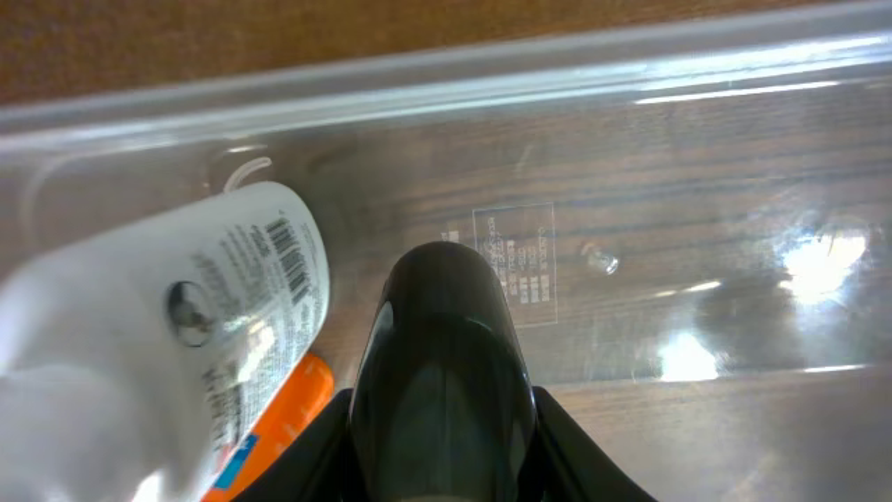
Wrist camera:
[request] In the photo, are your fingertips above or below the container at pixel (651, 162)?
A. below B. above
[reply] A
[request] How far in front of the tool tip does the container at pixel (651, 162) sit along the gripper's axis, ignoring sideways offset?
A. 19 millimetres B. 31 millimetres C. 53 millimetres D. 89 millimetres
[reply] D
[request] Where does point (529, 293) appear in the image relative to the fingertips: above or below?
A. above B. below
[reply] A
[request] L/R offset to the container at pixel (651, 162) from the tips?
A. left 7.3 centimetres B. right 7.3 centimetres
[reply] B
